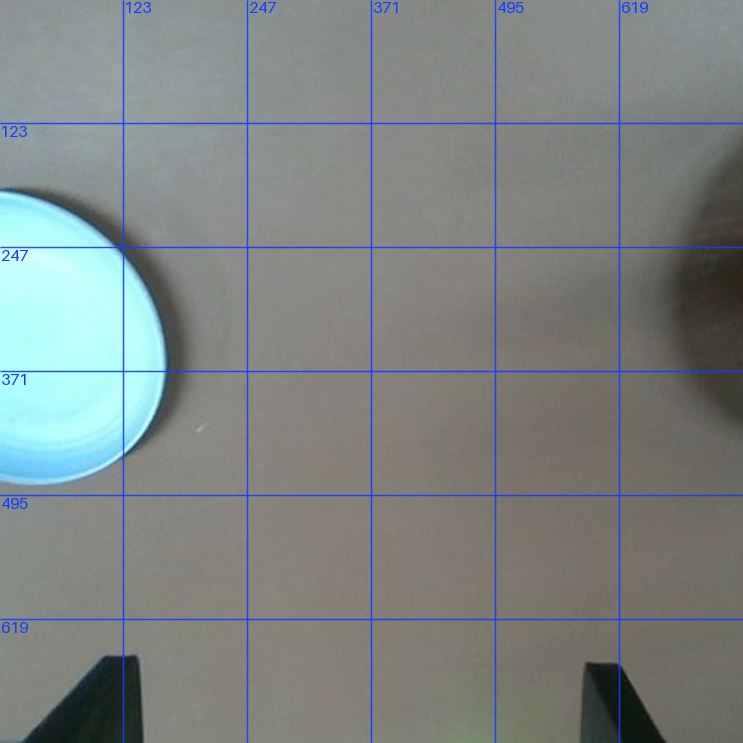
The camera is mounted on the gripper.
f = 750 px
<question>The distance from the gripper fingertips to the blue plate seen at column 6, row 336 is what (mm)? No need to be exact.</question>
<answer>447</answer>
